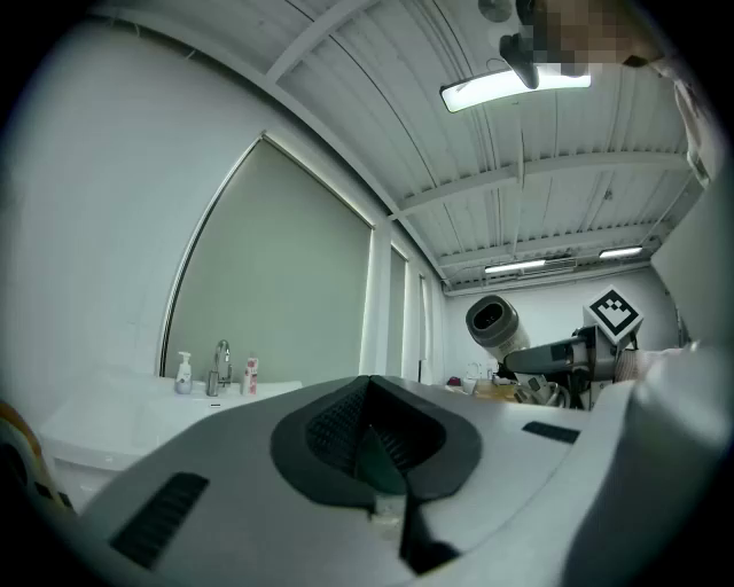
Operator: what's the real distance the point at (483, 370) to the spot at (496, 325)
(in meters)
Robot: 4.05
Operator: Is the distance from the camera to the point at (523, 289) smaller than the distance from the camera to the spot at (496, 325)? True or false?
Robot: false
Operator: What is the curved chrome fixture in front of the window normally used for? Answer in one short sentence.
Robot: It is normally used to supply running water to the sink.
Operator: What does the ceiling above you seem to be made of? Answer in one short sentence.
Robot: It seems to be made of white-painted metal panels and beams.
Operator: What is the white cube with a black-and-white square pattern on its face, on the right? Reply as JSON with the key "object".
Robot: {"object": "fiducial marker cube"}
Operator: What's the range from the camera to the point at (483, 370) in meters?
Robot: 3.09
Operator: Is the point at (323, 195) located more distant from the camera compared to the point at (405, 374)? True or false?
Robot: false
